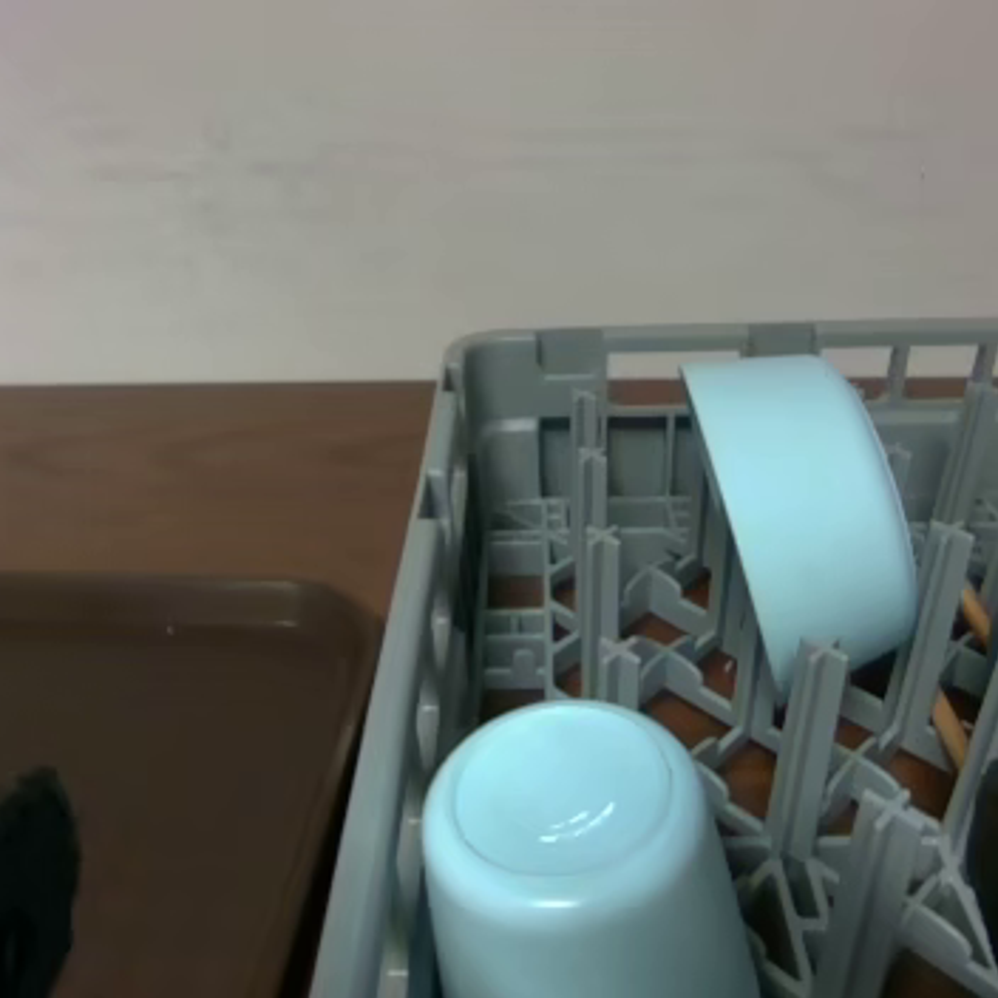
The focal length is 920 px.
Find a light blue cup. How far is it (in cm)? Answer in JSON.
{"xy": [582, 897], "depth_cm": 15.9}
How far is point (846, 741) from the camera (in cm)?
32.0
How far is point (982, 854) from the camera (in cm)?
9.3
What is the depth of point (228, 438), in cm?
55.8
